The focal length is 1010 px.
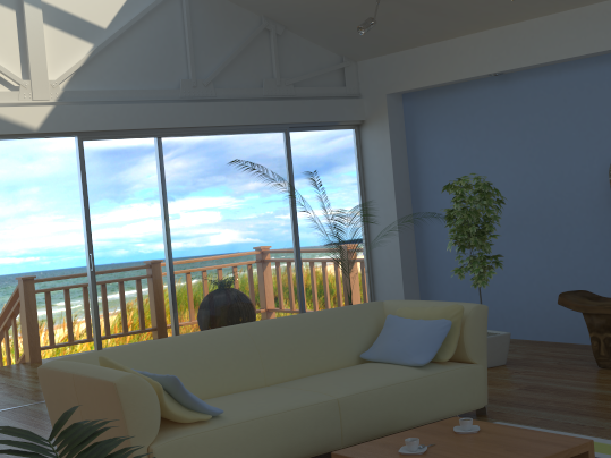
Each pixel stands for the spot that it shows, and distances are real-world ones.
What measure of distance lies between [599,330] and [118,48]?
4.19 meters

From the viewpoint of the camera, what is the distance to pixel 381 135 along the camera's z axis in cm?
925

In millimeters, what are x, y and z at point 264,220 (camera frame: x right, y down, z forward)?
(-357, -75, 8734)

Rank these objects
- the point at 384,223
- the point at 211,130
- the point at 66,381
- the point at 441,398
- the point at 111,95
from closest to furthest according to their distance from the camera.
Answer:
the point at 66,381
the point at 441,398
the point at 111,95
the point at 211,130
the point at 384,223

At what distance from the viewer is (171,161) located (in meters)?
8.17

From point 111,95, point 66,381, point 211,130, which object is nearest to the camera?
point 66,381

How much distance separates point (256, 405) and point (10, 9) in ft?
13.1

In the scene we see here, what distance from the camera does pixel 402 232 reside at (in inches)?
364

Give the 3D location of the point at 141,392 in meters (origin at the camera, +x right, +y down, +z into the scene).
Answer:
(-0.73, 0.73, 4.44)

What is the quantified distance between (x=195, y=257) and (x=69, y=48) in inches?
77.7

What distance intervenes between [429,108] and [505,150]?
93cm

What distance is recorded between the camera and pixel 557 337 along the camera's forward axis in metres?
8.18

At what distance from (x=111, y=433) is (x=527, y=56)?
482 centimetres

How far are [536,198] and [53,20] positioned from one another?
13.3 ft

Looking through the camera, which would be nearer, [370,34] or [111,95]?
[111,95]

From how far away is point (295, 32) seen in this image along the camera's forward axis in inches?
354

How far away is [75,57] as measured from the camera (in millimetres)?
7685

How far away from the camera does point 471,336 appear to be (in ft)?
18.9

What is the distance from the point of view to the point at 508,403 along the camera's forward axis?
20.2 feet

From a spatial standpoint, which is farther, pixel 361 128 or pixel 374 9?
pixel 361 128

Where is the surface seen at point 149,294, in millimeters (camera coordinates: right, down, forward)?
(-1253, 521, 8003)

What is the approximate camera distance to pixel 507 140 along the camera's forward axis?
838 cm

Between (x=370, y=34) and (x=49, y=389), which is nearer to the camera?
(x=49, y=389)
